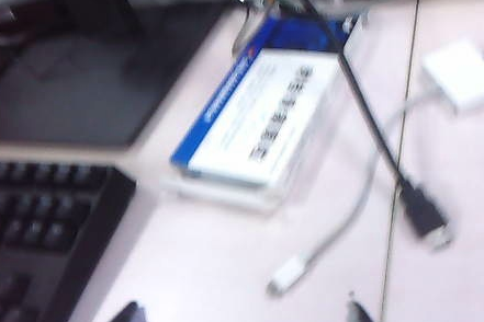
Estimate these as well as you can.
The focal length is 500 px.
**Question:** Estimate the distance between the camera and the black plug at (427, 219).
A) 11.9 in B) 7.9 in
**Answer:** A

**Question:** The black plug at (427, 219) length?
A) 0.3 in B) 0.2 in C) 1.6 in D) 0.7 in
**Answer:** C

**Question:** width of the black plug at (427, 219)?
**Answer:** 0.8 in

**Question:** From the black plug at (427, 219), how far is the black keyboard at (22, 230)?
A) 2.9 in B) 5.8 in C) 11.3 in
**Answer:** C

